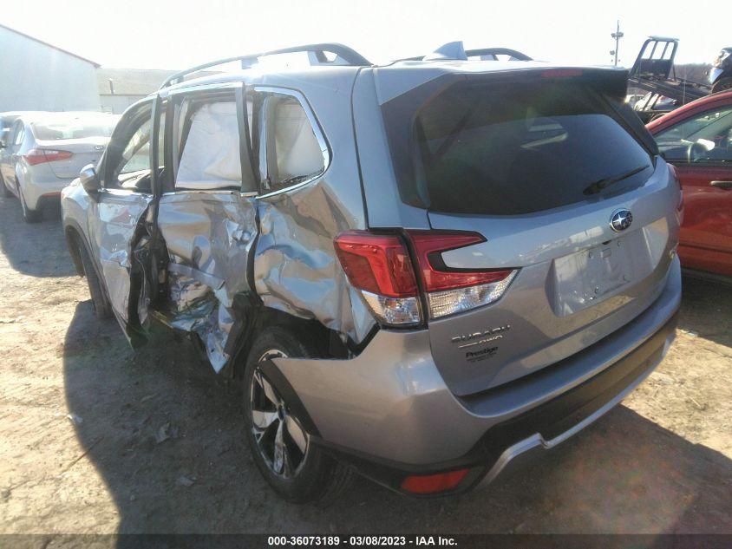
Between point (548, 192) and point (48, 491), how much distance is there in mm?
2639

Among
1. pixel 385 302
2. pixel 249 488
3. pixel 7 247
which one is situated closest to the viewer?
pixel 385 302

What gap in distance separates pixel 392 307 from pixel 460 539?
1.13 metres

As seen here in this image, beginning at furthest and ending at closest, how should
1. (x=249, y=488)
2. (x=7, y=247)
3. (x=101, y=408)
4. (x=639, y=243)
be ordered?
(x=7, y=247)
(x=101, y=408)
(x=249, y=488)
(x=639, y=243)

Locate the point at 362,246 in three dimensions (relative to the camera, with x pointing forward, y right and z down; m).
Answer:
(1.83, -0.01, -0.09)

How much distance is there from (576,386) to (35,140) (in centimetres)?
884

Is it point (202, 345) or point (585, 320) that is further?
point (202, 345)

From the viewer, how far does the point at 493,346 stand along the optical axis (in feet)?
6.12

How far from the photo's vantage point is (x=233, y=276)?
2.65 meters

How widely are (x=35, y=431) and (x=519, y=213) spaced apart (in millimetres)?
2962

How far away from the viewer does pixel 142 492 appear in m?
2.69

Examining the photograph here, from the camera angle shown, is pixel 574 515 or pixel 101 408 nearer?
pixel 574 515

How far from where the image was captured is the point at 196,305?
317cm

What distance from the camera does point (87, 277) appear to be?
15.9 ft

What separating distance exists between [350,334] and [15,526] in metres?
1.84

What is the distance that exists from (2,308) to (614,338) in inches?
208

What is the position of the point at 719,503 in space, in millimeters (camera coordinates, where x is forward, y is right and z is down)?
(2352, 1457, 944)

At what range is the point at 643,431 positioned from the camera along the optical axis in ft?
9.38

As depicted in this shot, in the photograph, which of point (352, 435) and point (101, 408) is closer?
point (352, 435)

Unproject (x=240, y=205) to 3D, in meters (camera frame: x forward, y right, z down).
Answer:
(2.57, -0.56, -0.31)

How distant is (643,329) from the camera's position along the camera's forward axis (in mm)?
2347

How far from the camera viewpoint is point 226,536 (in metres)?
2.40

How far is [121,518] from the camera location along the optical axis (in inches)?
99.6
